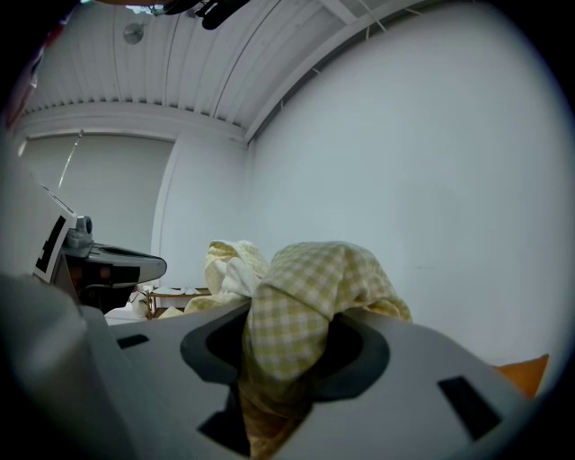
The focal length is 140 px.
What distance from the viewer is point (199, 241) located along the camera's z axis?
1.35 m

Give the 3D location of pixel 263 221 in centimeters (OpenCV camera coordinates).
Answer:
(-23.2, -8.5, 125.8)

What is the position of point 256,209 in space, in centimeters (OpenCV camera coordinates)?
(-33.5, -21.8, 139.4)

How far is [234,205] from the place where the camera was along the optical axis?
162.6 cm

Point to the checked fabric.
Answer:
(301, 305)

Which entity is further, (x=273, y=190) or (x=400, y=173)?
(x=273, y=190)

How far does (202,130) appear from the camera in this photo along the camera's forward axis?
140.1cm

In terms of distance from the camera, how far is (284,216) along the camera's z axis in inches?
40.73

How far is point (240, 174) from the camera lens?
1.71 m

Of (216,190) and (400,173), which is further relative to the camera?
(216,190)

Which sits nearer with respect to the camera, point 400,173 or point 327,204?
point 400,173

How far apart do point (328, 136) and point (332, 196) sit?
1.394 ft

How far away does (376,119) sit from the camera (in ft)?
1.69

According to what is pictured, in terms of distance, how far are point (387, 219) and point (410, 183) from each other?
17.7cm

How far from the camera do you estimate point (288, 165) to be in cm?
105.6

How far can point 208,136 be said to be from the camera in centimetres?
145.9

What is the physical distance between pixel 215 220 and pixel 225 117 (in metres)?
1.46

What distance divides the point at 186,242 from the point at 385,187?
1731 millimetres
